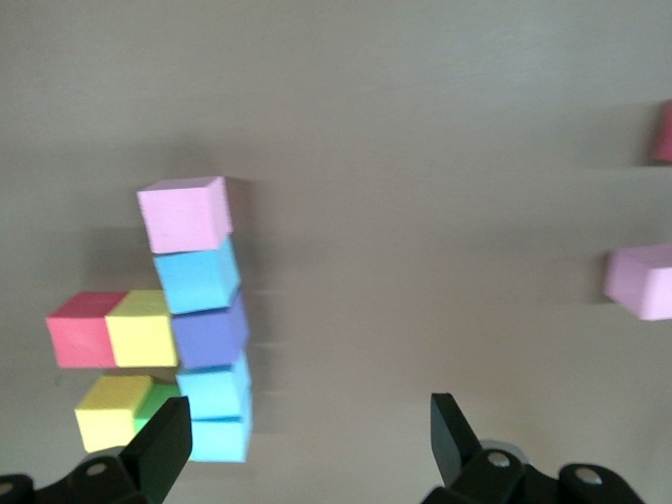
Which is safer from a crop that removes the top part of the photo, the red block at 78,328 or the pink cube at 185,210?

The red block.

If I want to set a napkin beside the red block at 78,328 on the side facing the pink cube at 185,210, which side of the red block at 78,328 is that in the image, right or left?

Right.

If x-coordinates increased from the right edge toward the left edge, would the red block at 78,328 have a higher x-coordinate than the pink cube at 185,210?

Yes.

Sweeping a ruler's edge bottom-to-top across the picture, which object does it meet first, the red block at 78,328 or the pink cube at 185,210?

The red block.

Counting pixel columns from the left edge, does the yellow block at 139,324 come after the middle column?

No.

